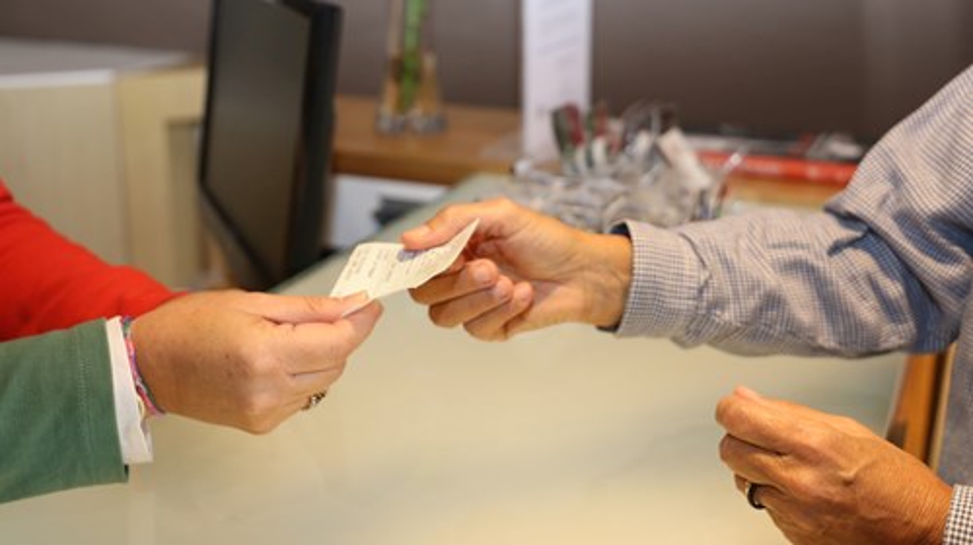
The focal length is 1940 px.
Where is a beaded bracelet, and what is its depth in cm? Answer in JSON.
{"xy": [137, 374], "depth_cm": 120.3}
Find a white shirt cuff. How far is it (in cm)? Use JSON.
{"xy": [127, 399], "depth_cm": 119.4}
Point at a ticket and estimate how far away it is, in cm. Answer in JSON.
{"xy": [396, 265], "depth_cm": 127.8}
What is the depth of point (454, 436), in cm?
139.6
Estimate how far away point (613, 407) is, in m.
1.462
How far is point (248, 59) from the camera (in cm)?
184.1
